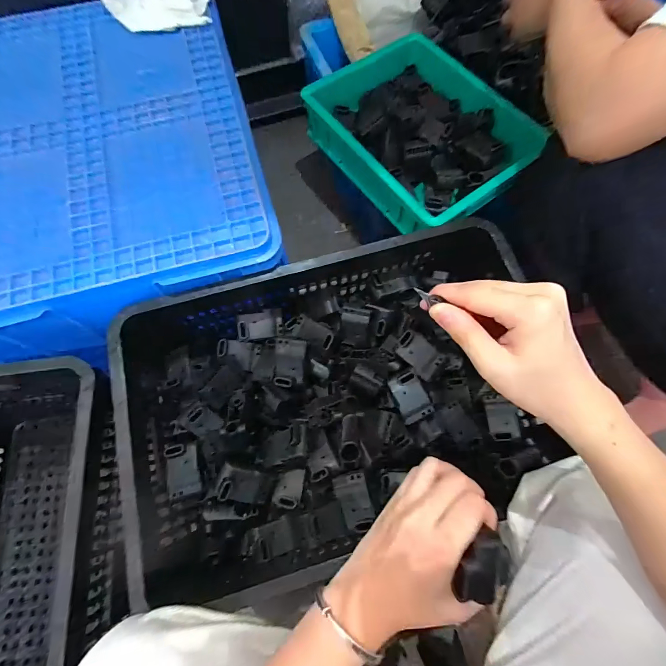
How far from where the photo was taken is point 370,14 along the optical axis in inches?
28.97

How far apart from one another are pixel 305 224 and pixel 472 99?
0.40m

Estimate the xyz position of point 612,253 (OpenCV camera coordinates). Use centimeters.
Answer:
(35.5, -10.1, 44.5)

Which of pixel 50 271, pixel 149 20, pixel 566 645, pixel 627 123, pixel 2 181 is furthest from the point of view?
pixel 149 20

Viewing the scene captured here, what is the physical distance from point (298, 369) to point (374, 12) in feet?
2.54

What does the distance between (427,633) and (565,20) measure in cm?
88.8

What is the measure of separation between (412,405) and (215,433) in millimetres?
278

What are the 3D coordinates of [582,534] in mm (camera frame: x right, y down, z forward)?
(210, 169, 294)

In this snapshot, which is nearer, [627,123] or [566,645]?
[566,645]

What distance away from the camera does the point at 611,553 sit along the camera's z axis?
278mm

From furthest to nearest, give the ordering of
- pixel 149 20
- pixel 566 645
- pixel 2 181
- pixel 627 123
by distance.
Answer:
1. pixel 149 20
2. pixel 2 181
3. pixel 627 123
4. pixel 566 645

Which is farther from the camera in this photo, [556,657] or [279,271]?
[279,271]

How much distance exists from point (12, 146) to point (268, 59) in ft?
1.71

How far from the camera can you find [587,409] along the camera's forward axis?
208mm

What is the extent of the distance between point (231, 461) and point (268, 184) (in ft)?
2.18

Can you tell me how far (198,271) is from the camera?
0.45m

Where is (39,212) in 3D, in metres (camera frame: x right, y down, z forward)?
(-0.385, -0.158, 0.461)

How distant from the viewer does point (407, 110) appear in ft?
1.84

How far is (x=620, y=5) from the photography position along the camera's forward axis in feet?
1.71

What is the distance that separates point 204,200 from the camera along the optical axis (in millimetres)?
467

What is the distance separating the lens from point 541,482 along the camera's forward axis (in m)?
0.35

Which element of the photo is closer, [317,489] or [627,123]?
[627,123]

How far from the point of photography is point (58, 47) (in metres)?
0.54
